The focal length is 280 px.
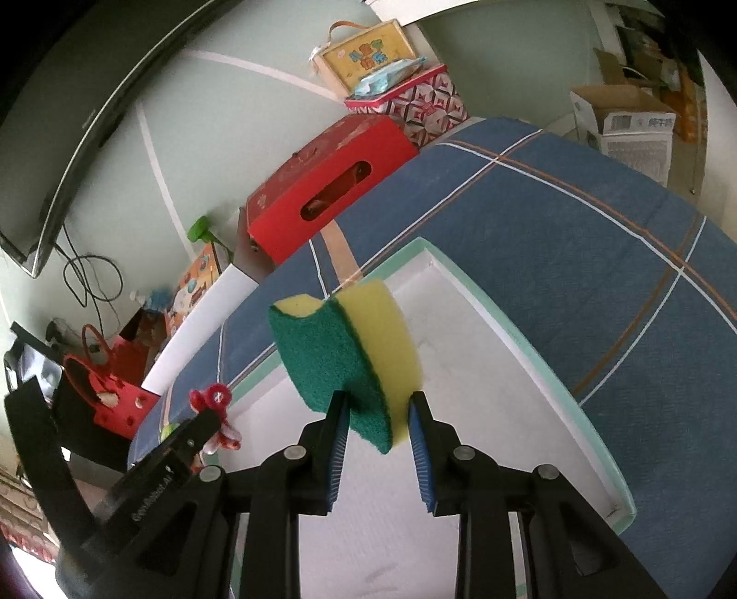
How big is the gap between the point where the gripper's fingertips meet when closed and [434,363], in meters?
0.07

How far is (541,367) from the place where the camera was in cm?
12.4

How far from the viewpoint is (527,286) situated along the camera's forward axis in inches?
6.86

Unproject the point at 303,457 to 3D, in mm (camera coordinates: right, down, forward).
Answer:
(-20, 38, 74)

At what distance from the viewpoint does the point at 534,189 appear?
20.4 cm

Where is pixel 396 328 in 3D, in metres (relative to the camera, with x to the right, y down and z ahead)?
(0.008, 0.001, 0.101)

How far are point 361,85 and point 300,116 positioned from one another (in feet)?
0.67

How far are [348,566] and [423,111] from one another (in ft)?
2.27

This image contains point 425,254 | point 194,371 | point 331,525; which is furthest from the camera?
point 194,371

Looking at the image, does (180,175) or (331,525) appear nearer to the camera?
(331,525)

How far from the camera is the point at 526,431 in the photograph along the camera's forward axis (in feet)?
0.45

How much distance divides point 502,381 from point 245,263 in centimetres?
46.1

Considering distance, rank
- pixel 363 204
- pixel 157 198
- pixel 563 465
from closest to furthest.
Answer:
pixel 563 465 < pixel 363 204 < pixel 157 198

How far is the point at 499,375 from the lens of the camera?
0.16 m

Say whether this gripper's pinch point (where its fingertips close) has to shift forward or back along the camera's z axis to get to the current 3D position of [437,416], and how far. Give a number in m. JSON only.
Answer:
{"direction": "forward", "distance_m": 0.041}

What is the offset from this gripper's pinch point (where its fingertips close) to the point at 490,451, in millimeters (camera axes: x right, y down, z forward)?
(66, 37, 13)

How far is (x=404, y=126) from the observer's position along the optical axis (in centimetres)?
46.9

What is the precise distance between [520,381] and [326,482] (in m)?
0.13

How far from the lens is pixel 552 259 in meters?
0.17

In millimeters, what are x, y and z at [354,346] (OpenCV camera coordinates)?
(-6, 7, 93)

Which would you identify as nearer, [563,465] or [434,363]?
[563,465]

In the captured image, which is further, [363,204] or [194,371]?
[194,371]

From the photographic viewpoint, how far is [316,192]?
1.469 feet

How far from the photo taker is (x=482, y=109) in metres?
0.66

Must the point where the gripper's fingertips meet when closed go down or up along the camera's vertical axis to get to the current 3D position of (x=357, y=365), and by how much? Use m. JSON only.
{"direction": "up", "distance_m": 0.023}

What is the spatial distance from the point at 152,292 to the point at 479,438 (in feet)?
2.85

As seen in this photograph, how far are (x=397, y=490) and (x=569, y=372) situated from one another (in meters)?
0.13
